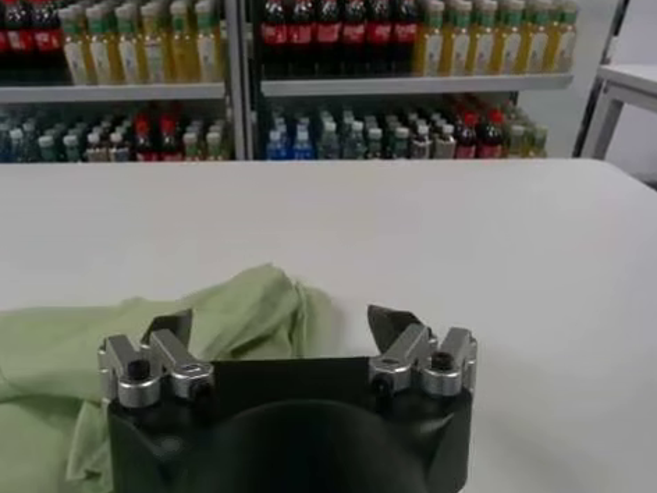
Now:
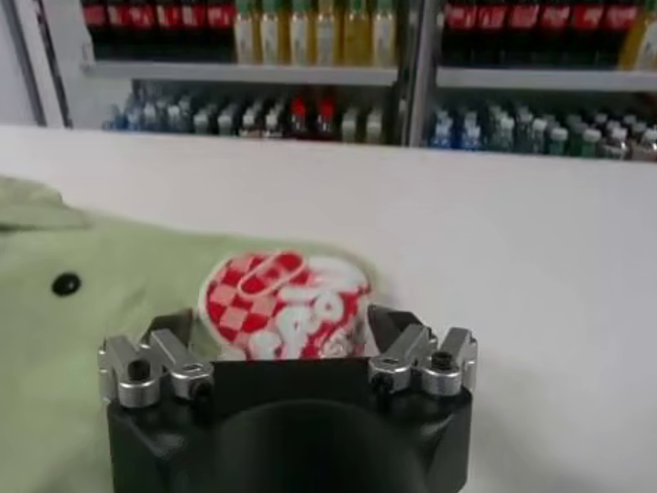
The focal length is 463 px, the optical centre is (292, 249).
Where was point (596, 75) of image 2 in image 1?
[393, 81]
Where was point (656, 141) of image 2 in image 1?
[452, 134]
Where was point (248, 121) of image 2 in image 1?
[93, 139]
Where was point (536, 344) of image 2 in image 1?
[124, 308]
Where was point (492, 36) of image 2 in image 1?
[303, 51]
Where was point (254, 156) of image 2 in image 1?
[1, 180]
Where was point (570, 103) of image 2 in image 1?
[388, 105]
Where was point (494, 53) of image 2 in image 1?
[309, 65]
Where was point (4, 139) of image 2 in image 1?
out of view
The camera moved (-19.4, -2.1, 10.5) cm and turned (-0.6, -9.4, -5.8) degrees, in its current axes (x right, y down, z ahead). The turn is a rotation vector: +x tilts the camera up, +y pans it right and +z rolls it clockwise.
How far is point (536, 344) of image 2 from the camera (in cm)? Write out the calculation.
Match in image 1: (124, 308)
Lens distortion: small
With the camera's turn undone = (124, 308) rotated by (0.6, 9.4, 5.8) degrees = (201, 288)
Parallax in x = 201 - 536 = -335 px
Pixels from centre = 201 - 292 = -91 px
Depth = (focal length * move right - pixels from centre * move ahead) / parallax = (463 * (-19.4) - (-91) * 10.5) / (-335) = (-8982.2 - (-955.5)) / (-335) = -8026.7 / (-335) = 24.0 cm
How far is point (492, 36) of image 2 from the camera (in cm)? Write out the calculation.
Match in image 1: (303, 51)
Lens distortion: small
With the camera's turn undone = (303, 51) rotated by (0.6, 9.4, 5.8) degrees = (401, 47)
Parallax in x = 401 - 492 = -91 px
Pixels from centre = 401 - 292 = 109 px
Depth = (focal length * move right - pixels from centre * move ahead) / parallax = (463 * (-19.4) - 109 * 10.5) / (-91) = (-8982.2 - 1144.5) / (-91) = -10126.7 / (-91) = 111.3 cm
